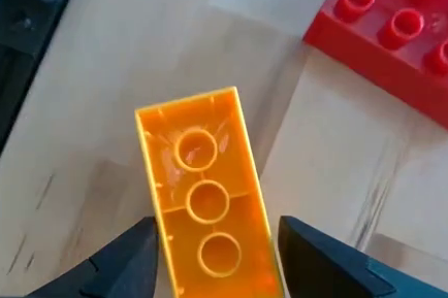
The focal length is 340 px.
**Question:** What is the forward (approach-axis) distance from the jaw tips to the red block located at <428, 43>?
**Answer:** 0.012 meters

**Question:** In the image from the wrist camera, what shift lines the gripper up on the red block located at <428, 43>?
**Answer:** 0.062 meters to the right, 0.057 meters up

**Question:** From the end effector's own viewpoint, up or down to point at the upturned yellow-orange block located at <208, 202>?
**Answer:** up

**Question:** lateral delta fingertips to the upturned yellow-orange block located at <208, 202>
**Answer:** 0.005 meters to the left

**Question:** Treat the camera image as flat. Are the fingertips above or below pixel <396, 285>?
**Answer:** above

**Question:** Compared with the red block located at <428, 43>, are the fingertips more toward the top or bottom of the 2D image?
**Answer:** bottom

